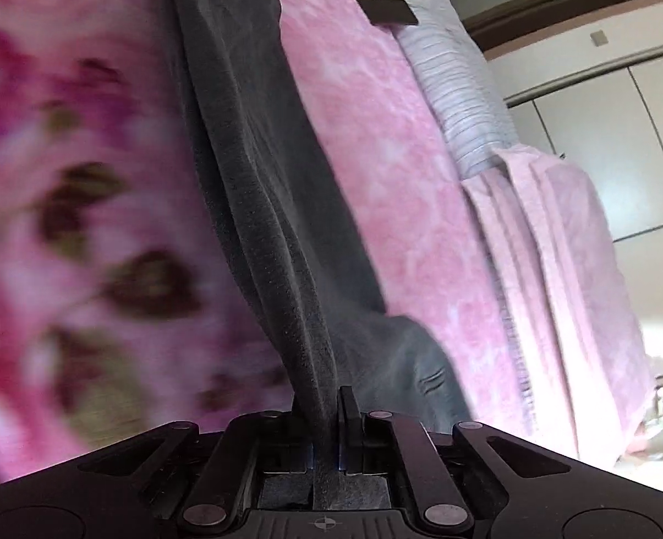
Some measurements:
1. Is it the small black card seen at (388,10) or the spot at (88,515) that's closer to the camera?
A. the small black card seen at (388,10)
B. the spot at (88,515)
B.
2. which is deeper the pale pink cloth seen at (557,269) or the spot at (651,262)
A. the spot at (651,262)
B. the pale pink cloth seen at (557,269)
A.
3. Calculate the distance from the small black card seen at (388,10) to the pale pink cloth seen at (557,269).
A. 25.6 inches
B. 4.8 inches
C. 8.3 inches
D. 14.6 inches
A.
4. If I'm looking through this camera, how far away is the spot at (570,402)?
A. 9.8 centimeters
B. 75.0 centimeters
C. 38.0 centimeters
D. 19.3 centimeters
B.
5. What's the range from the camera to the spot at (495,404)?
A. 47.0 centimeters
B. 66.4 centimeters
B.
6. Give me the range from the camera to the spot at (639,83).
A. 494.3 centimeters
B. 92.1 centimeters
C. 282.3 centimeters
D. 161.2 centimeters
D.
